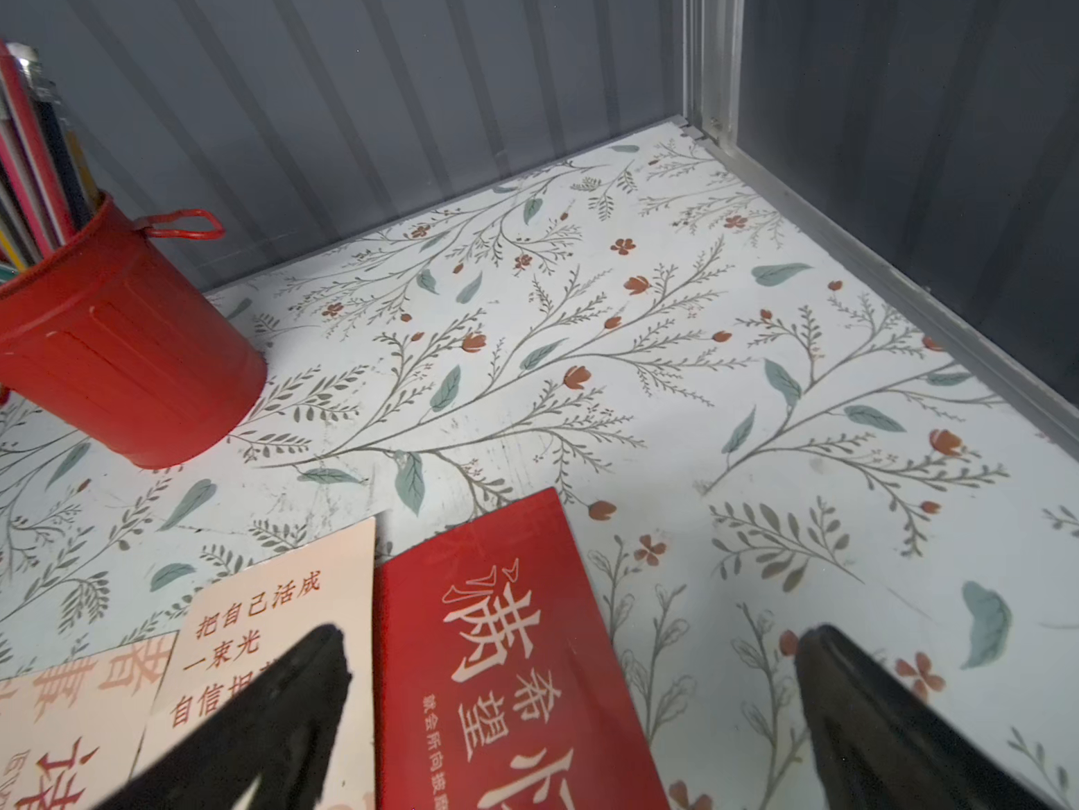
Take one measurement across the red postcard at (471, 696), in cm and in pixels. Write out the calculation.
Real size: about 8.8 cm
Edges: (380, 729), (612, 647)
Apparent size = sqrt((612 - 380)^2 + (729 - 647)^2) = 246 px
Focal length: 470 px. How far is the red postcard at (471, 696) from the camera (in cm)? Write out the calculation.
Depth = focal length * real size / apparent size = 470 * 8.8 / 246 = 16.8 cm
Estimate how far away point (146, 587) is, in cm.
22.4
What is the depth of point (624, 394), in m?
0.239
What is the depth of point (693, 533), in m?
0.190
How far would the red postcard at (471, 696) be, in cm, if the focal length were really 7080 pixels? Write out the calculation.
Depth = focal length * real size / apparent size = 7080 * 8.8 / 246 = 253.3 cm
